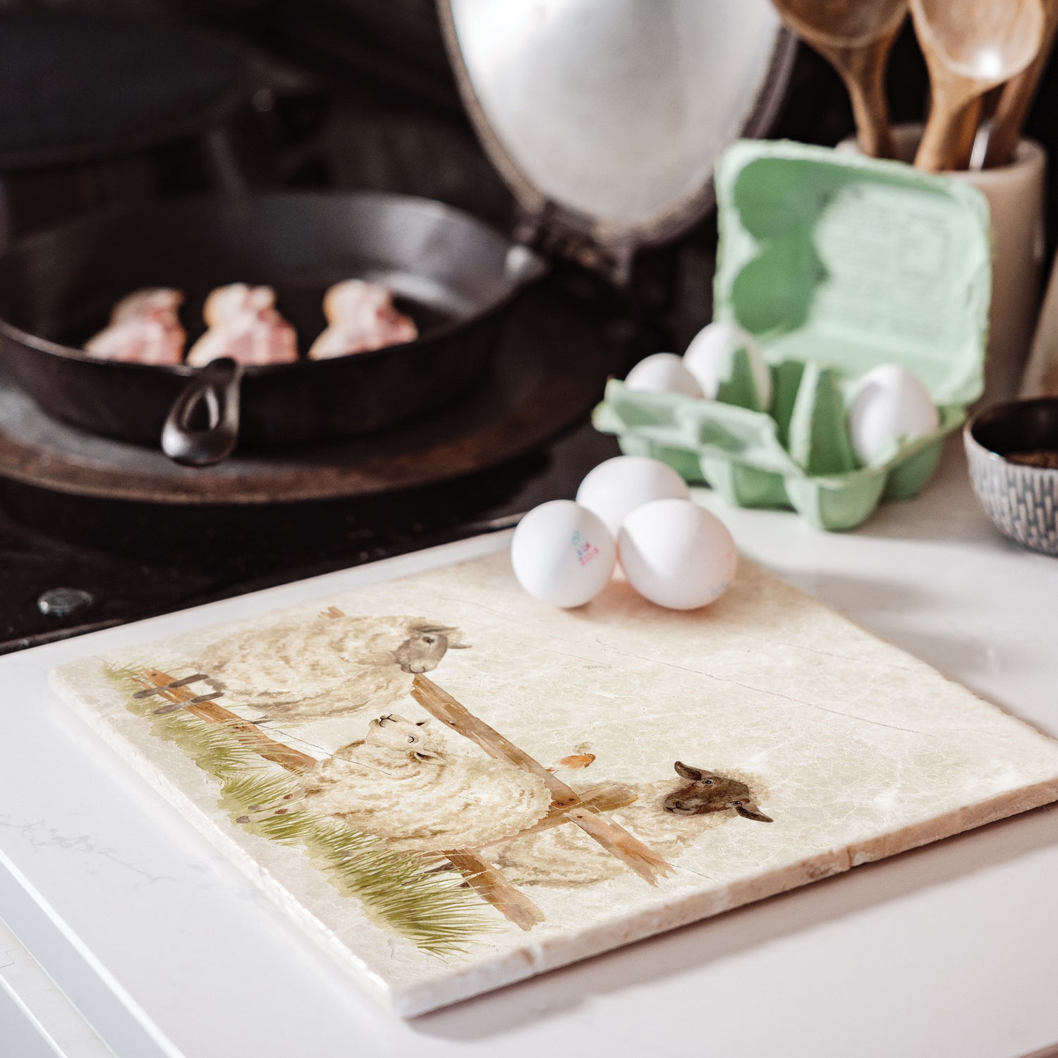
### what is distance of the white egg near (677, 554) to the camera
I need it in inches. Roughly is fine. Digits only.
34

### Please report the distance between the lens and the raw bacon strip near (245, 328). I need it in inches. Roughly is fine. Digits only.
44

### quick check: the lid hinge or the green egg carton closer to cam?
green egg carton

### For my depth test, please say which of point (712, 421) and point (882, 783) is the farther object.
point (712, 421)

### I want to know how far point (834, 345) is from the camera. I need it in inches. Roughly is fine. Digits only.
41

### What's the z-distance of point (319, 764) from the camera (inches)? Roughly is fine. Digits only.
31

